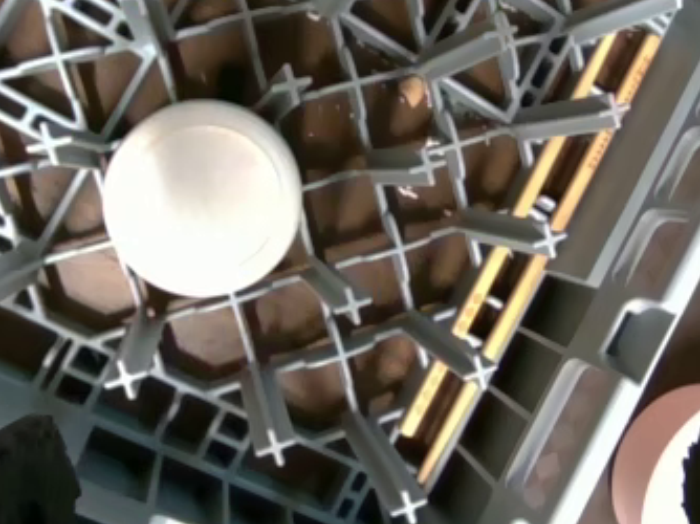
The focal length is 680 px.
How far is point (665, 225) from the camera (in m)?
0.275
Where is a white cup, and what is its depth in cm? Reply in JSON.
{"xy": [202, 198], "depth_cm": 19.6}
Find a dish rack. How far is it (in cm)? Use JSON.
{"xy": [688, 86], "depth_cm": 30.3}
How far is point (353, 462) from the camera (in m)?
0.314
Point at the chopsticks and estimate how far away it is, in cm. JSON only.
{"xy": [581, 179], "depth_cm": 32.6}
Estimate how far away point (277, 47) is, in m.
0.303
